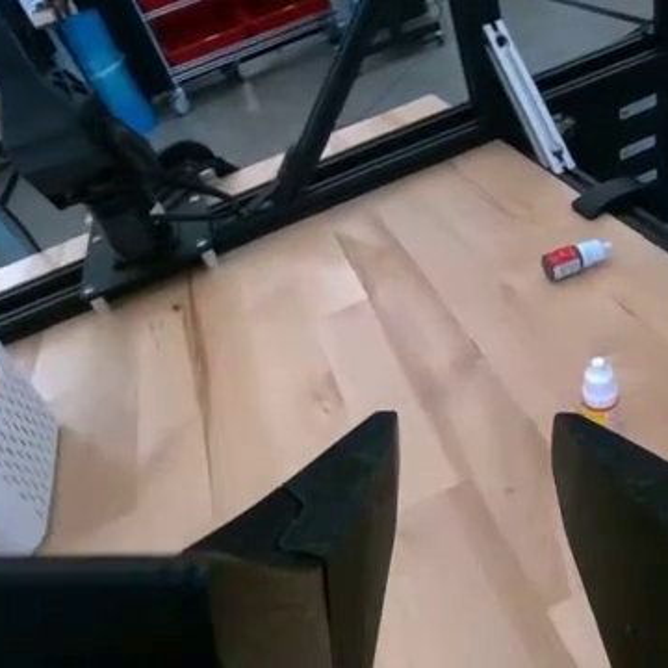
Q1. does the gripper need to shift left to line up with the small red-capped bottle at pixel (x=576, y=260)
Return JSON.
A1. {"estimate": false}

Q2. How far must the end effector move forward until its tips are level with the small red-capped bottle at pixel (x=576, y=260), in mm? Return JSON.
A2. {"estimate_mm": 312}

